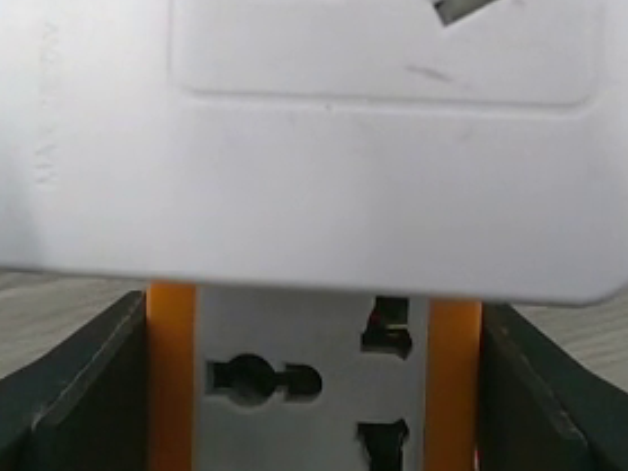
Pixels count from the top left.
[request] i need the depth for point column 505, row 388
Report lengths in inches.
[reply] 4.5
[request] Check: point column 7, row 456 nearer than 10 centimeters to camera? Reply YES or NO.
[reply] YES
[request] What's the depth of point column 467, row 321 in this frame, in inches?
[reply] 4.8
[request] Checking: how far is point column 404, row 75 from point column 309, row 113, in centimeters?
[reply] 1.0
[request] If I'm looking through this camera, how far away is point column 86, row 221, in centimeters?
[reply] 9.3
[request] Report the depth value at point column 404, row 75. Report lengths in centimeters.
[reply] 8.8
